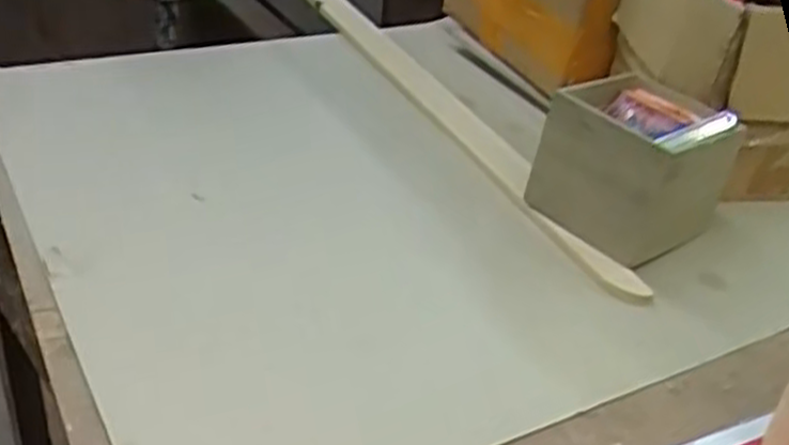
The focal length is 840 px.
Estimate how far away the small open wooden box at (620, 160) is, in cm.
75.4
